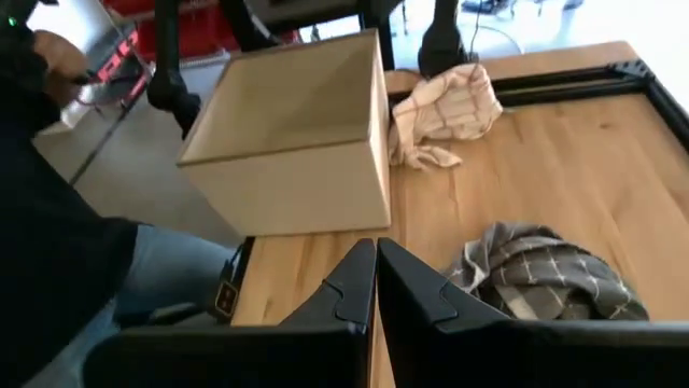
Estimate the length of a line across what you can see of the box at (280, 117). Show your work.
Physical size ≈ 34.6 cm
Edges: (276, 48), (289, 232)
Apparent size = √((289 − 276)² + (232 − 48)²) = 184 px
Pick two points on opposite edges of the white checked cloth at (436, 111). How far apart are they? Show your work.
Physical size ≈ 16.4 cm
Edges: (423, 81), (458, 164)
Apparent size = √((458 − 423)² + (164 − 81)²) = 90 px
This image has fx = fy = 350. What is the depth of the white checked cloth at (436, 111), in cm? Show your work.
Distance = focal length × physical size / apparent size = 350 × 16.4 / 90 = 63.8 cm
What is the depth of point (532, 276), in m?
0.420
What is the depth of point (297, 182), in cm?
51.4
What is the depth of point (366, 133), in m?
0.447
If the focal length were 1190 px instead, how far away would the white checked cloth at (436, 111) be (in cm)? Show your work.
Distance = focal length × physical size / apparent size = 1190 × 16.4 / 90 = 216.8 cm
